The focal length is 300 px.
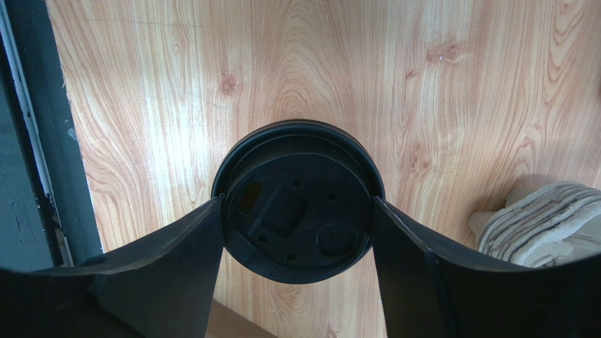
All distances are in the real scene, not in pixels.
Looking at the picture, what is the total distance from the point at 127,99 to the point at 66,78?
1.69 inches

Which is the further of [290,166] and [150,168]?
[150,168]

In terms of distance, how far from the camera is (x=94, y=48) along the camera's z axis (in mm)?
211

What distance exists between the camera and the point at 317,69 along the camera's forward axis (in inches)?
9.06

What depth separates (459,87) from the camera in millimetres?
245

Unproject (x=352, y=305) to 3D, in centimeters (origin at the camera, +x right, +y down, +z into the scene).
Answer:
(5.6, 13.7, 30.2)

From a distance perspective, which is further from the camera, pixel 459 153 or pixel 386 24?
pixel 459 153

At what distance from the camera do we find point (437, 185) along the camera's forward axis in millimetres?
270

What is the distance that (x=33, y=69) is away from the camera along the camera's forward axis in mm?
215

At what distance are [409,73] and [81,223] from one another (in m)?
0.295

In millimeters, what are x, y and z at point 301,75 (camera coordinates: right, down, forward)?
(4, -70, 230)

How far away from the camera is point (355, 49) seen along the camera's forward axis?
228mm

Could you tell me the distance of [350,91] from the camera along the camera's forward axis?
238 millimetres

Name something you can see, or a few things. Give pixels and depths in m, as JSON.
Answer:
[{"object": "takeout coffee", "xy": [296, 176], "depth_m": 0.138}]

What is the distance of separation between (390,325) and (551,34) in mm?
268

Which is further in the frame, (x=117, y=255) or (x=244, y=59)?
(x=244, y=59)

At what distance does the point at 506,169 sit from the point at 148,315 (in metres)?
0.303

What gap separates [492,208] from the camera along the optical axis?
11.16 inches
